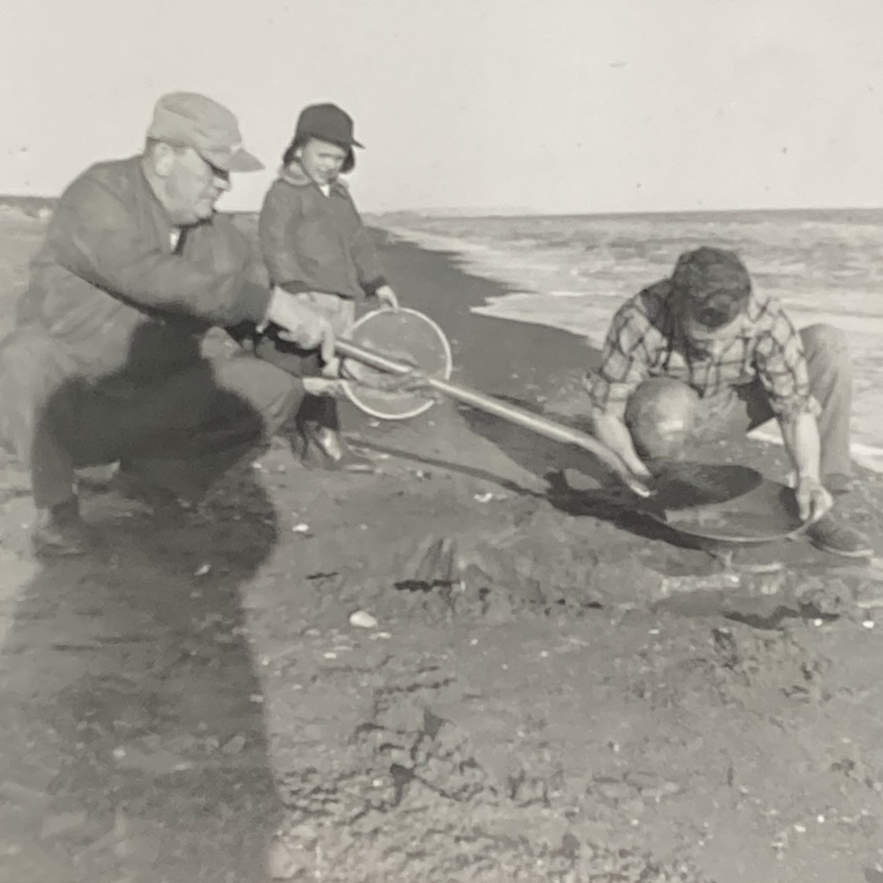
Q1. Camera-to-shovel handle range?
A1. 11.6 feet

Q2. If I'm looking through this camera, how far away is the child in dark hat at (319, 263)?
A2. 11.9 feet

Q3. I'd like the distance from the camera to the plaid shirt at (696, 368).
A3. 11.9 feet

